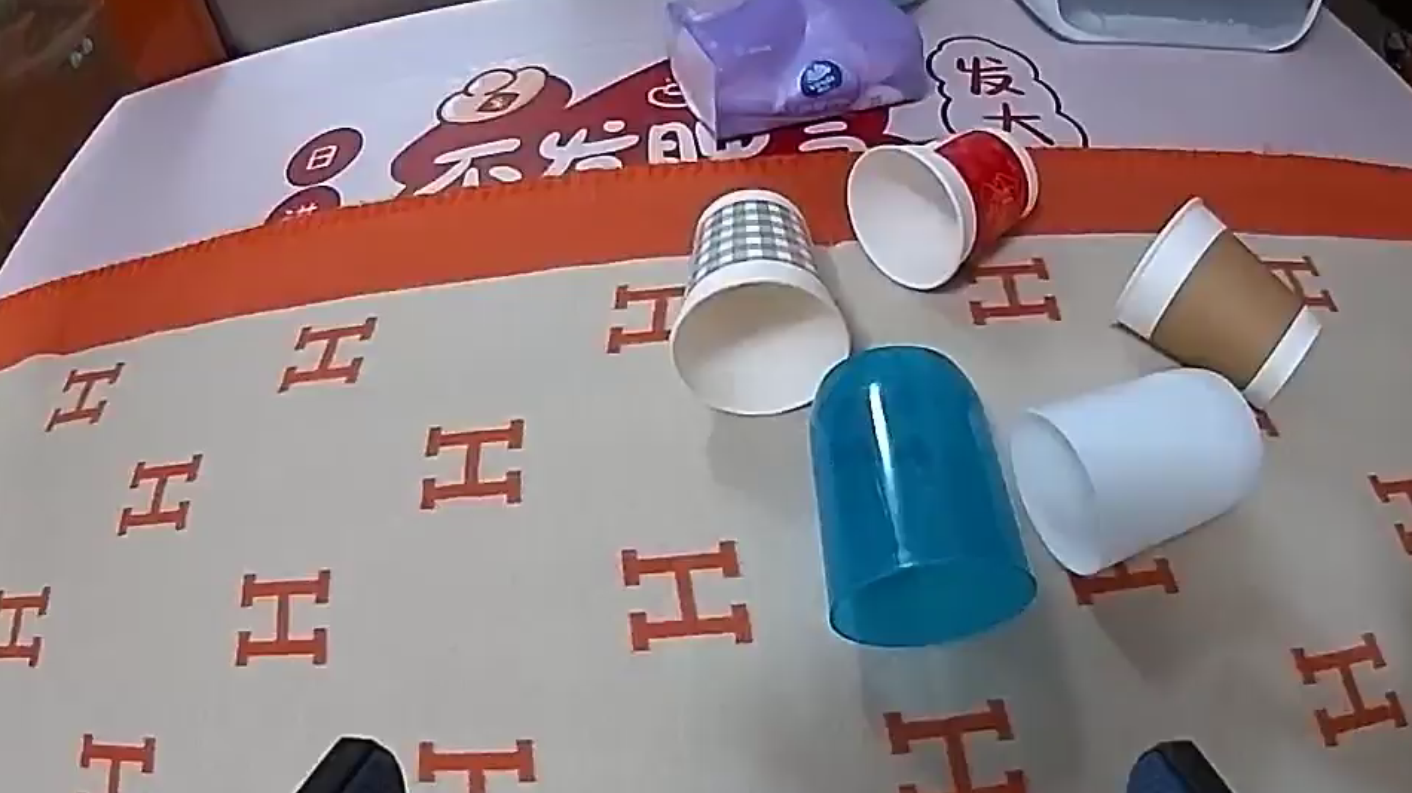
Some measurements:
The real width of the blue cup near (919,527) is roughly 6.7 centimetres.
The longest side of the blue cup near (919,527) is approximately 11.0 centimetres.
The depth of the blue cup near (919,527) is 29.6 centimetres.
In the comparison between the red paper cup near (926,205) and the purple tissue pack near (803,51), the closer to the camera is the red paper cup.
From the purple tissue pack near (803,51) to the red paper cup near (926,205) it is 15.5 centimetres.
